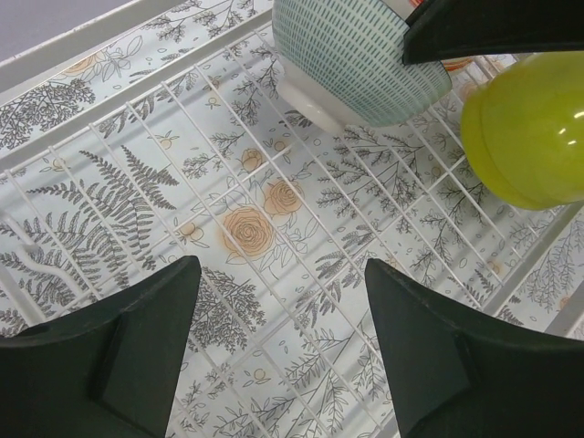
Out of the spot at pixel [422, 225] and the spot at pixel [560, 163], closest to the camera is the spot at pixel [560, 163].
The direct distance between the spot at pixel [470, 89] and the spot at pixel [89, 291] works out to 0.371 meters.
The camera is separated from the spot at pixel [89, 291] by 0.229 meters.
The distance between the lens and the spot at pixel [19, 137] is 0.247 meters.
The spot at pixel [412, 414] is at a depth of 0.097 meters.
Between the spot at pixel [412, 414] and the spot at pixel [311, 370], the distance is 0.167 meters.
